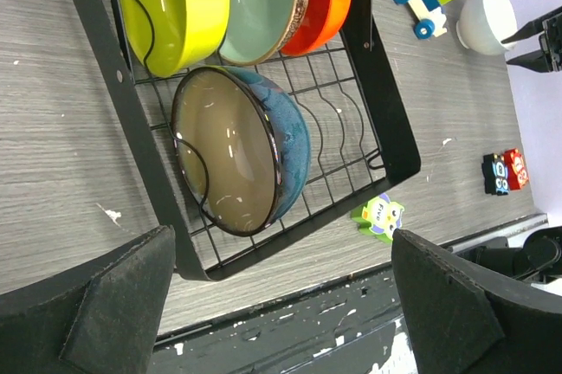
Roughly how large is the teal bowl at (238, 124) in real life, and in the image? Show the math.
Actual size: about 11.2 cm
Edge pixels: (206, 66), (277, 220)
Apparent size = sqrt((277 - 206)^2 + (220 - 66)^2) = 170 px
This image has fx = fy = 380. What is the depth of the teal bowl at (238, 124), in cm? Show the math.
Distance from the camera = focal length * actual size / apparent size = 380 * 11.2 / 170 = 25.0 cm
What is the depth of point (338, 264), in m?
0.42
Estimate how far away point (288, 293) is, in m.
0.38
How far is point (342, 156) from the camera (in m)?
0.45
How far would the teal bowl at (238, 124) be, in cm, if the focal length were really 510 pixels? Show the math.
Distance from the camera = focal length * actual size / apparent size = 510 * 11.2 / 170 = 33.6 cm
